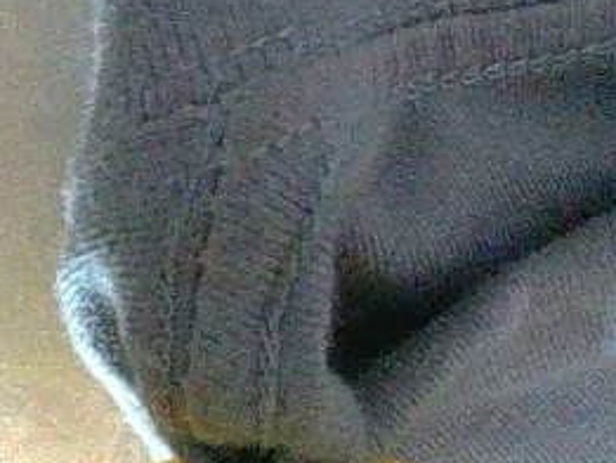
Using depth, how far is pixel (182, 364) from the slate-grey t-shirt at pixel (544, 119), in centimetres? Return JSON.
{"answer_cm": 4.4}
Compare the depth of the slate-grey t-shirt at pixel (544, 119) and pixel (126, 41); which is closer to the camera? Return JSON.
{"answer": "pixel (126, 41)"}
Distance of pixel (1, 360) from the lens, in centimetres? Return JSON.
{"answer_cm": 9.0}
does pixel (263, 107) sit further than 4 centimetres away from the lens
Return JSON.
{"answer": true}
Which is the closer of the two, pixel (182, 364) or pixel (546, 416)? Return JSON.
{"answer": "pixel (182, 364)"}
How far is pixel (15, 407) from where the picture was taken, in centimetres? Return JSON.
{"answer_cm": 9.4}
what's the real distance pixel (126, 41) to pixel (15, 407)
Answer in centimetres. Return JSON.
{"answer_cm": 4.2}
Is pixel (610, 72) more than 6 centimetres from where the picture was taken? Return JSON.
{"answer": true}
